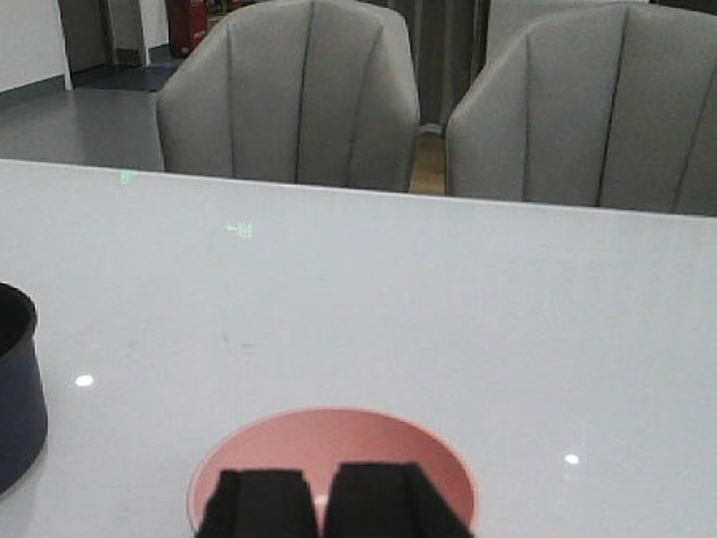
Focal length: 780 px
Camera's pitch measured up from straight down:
66 degrees
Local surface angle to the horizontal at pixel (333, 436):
64 degrees
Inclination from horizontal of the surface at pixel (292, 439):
61 degrees
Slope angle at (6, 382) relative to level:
81 degrees
